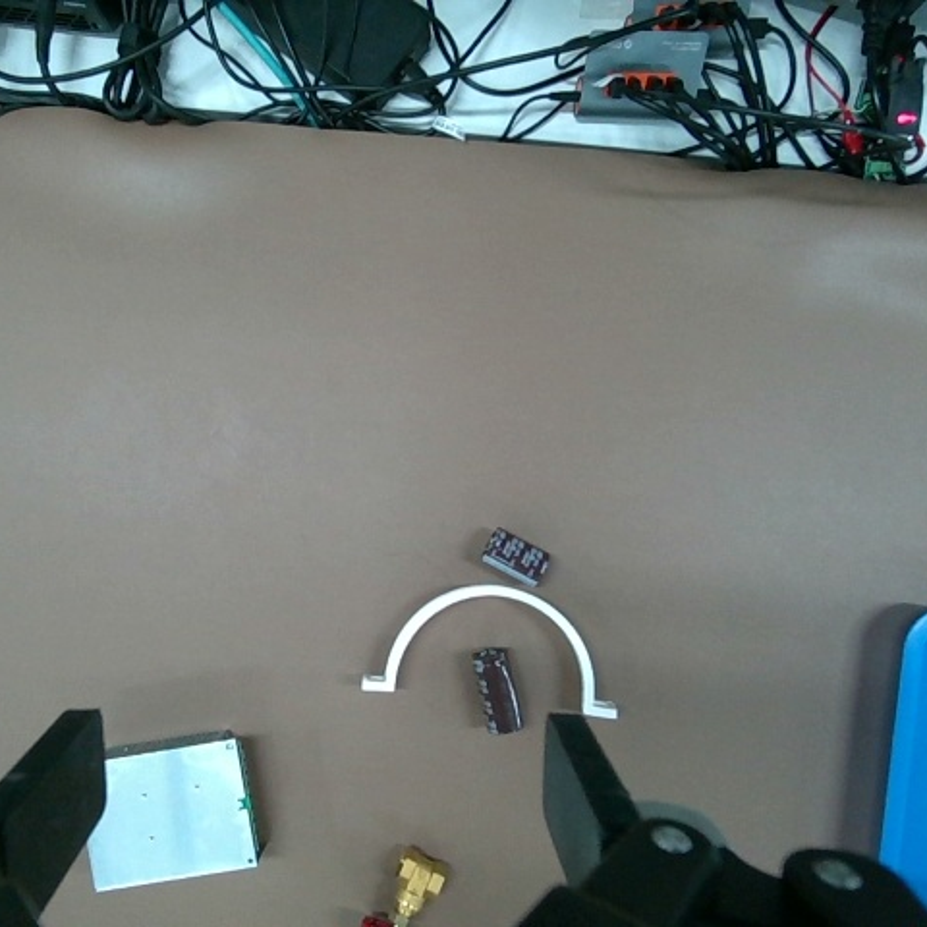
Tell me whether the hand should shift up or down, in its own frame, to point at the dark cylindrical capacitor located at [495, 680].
down

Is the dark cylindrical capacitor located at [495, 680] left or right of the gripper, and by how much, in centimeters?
10.6 cm right

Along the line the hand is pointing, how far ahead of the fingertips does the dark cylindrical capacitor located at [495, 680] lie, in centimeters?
40.7 cm

